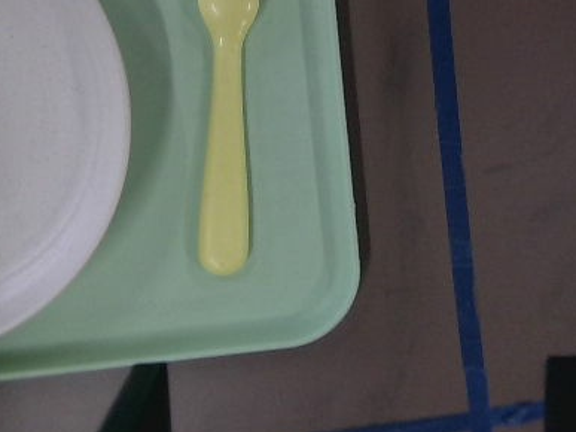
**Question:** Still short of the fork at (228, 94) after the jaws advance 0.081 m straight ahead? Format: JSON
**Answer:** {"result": true}

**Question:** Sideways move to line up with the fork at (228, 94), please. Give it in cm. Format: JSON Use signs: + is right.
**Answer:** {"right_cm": -4.5}

